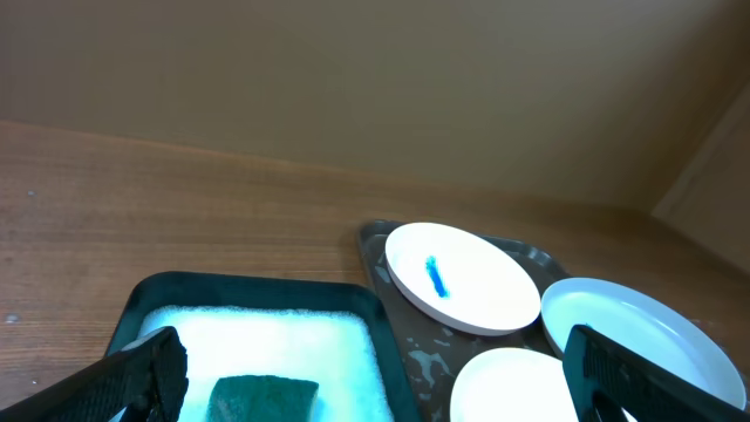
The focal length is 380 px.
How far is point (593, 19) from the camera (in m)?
0.619
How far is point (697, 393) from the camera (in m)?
0.062
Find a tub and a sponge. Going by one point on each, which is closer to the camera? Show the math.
Tub: at (253, 322), depth ~ 30.6 cm
Sponge: at (264, 396), depth ~ 22.8 cm
Compare the depths: 22.8 < 30.6
Closer: sponge
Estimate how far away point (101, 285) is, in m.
0.304
